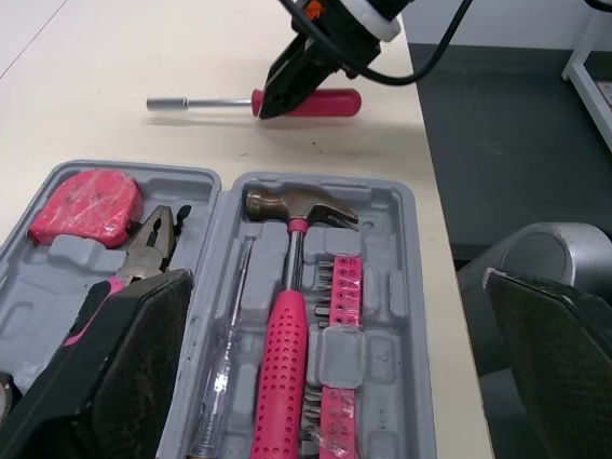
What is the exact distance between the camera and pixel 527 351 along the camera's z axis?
0.272ft

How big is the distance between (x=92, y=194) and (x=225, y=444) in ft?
0.579

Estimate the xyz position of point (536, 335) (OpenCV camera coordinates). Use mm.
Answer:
(44, 20, 80)

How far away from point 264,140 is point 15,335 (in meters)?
0.214

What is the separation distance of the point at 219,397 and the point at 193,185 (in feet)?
0.478

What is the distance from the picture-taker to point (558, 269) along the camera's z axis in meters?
0.326

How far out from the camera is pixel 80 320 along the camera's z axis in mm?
221

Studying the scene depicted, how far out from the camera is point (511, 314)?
0.295ft

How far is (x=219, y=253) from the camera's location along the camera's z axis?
0.245m

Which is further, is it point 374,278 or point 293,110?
point 293,110

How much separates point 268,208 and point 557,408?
0.715 ft

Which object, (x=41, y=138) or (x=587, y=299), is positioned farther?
(x=41, y=138)

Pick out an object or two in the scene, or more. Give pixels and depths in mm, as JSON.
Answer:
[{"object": "tester screwdriver", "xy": [220, 375], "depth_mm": 208}]

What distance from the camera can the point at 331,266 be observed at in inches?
9.74

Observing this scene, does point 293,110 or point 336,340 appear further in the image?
point 293,110

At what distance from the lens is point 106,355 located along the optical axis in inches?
2.37

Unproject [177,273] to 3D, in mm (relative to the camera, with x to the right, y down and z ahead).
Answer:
(-29, 10, 94)

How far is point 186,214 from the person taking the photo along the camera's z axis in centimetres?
24.6
